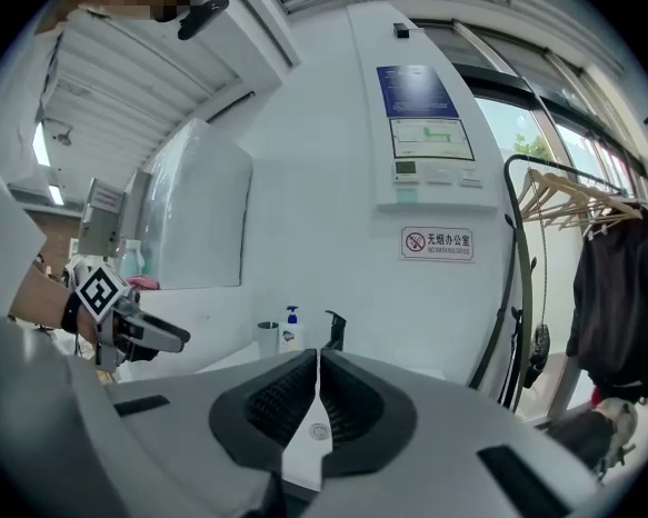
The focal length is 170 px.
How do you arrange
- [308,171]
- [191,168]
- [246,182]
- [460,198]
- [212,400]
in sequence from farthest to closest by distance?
[246,182], [308,171], [191,168], [460,198], [212,400]

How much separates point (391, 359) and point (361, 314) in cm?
19.6

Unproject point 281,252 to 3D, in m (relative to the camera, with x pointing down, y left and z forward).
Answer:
(-0.026, 0.177, 0.689)

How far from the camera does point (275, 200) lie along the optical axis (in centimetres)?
72.7

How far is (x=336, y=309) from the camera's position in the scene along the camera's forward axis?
594mm

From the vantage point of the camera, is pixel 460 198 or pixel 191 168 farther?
pixel 191 168

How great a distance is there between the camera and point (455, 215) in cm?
48.9

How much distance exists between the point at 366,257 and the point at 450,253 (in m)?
0.290

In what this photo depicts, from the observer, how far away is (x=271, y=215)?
0.724 m

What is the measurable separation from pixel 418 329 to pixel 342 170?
65.6 cm

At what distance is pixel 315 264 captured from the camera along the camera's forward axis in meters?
0.638

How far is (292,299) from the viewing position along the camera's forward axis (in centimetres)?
65.3

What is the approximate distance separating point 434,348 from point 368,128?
897mm

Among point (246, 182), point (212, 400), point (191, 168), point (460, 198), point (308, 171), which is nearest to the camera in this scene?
point (212, 400)

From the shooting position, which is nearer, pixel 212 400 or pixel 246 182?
pixel 212 400

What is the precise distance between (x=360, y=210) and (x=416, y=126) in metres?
0.419

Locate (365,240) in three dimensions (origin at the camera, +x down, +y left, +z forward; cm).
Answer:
(-6.5, -14.6, 58.6)

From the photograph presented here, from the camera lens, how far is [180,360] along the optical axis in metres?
0.372

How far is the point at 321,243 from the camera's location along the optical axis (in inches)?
25.04

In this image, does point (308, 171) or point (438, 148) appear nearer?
point (438, 148)

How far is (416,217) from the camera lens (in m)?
0.534

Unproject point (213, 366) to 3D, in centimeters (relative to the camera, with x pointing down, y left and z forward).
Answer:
(34.0, 35.0, 41.7)

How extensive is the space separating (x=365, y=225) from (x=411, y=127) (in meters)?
0.445
